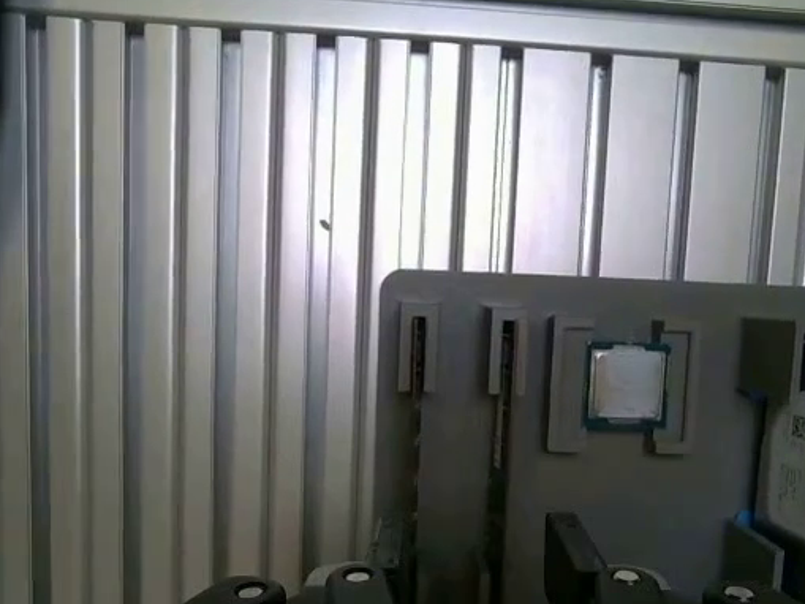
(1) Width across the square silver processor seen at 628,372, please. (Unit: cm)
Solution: Approximately 3.2 centimetres.
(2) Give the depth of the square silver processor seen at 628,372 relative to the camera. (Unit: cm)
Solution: Approximately 26.3 centimetres.
